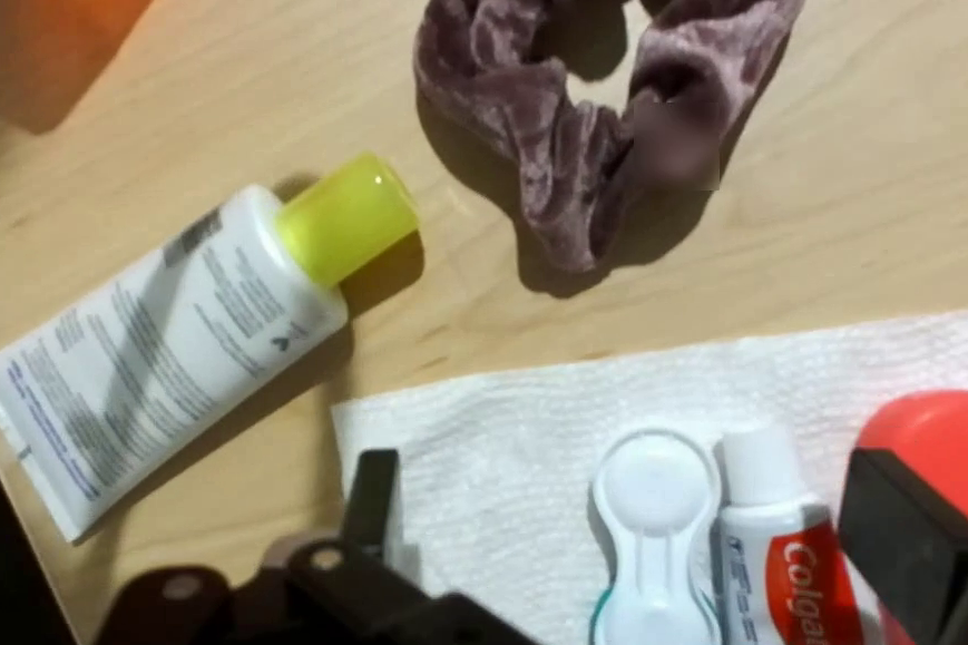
(1) Ignore everything else; how wide is the yellow-capped tube seen at (x=156, y=358) (centimeters)?
Solution: My estimate is 4.1 cm.
(2) The Colgate tube seen at (x=786, y=575) is how far from the camera (centimeters)?
Solution: Somewhere near 19.0 cm.
